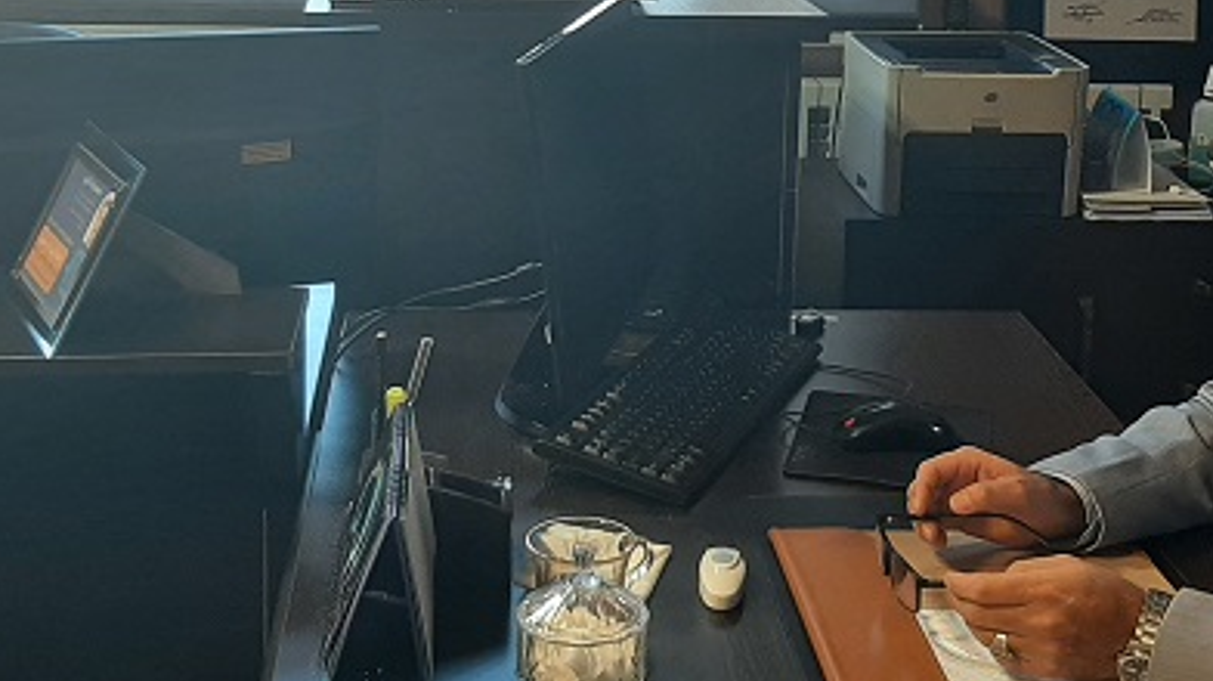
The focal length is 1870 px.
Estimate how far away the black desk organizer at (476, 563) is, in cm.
147.7
